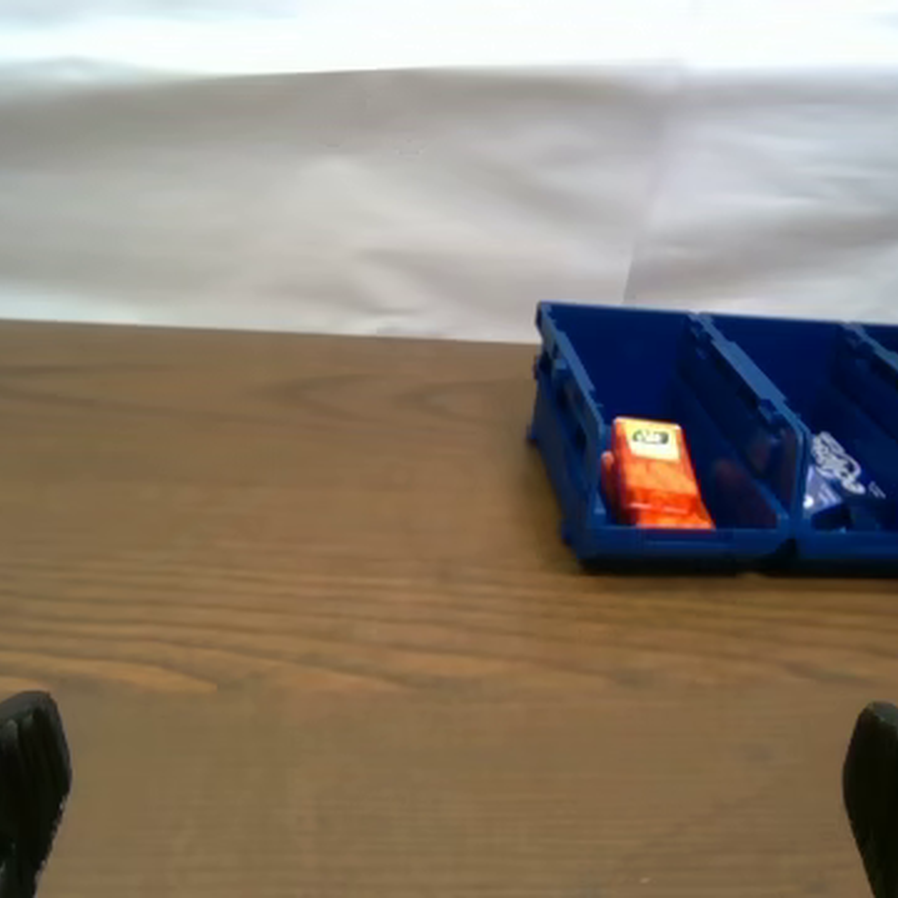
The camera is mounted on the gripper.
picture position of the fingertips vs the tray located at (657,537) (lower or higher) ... lower
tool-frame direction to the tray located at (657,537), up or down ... down
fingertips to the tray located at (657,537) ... 11.7 in
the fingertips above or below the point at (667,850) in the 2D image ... above
